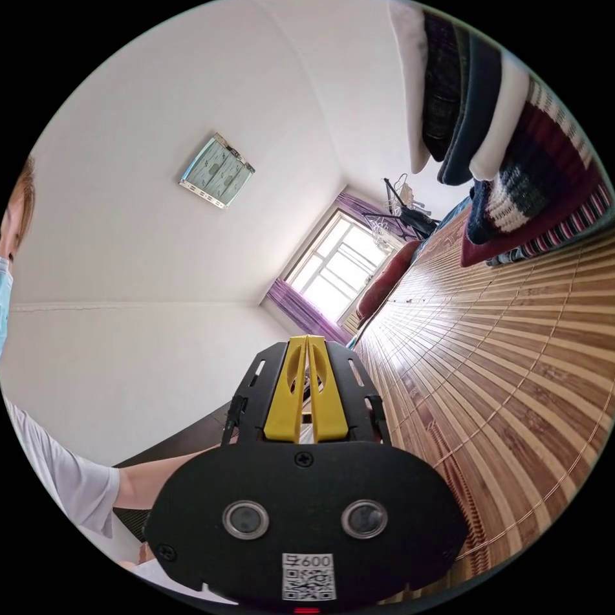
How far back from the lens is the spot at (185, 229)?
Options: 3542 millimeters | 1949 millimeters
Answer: 1949 millimeters
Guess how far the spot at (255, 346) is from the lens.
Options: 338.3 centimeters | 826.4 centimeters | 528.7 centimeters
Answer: 338.3 centimeters
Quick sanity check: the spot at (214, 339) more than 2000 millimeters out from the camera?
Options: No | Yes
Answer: Yes
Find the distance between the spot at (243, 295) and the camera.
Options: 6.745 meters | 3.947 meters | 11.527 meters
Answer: 3.947 meters
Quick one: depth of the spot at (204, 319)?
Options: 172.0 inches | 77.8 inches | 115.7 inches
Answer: 115.7 inches
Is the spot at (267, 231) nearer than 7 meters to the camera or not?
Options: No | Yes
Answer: Yes
